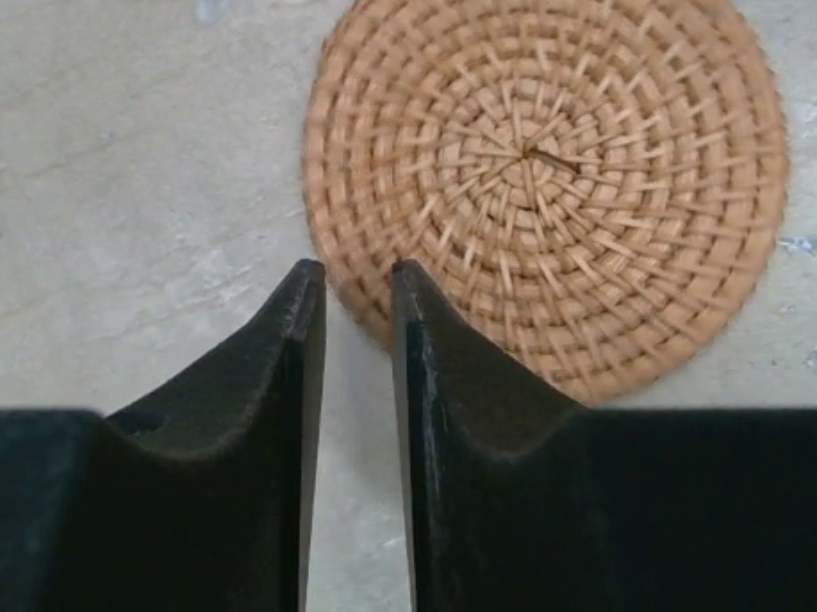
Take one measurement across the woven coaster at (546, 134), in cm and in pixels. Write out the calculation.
True span ≈ 9.8 cm
Opposite edges: (316, 83), (780, 219)
Span in the image = √((780 − 316)² + (219 − 83)²) = 484 px
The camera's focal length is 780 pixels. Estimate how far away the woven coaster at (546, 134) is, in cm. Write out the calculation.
Depth = focal length × true span ÷ span in the image = 780 × 9.8 ÷ 484 = 15.8 cm
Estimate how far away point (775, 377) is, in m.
0.150
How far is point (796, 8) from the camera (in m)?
0.154
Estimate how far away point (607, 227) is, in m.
0.154
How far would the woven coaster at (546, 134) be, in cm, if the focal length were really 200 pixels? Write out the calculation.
Depth = focal length × true span ÷ span in the image = 200 × 9.8 ÷ 484 = 4.0 cm
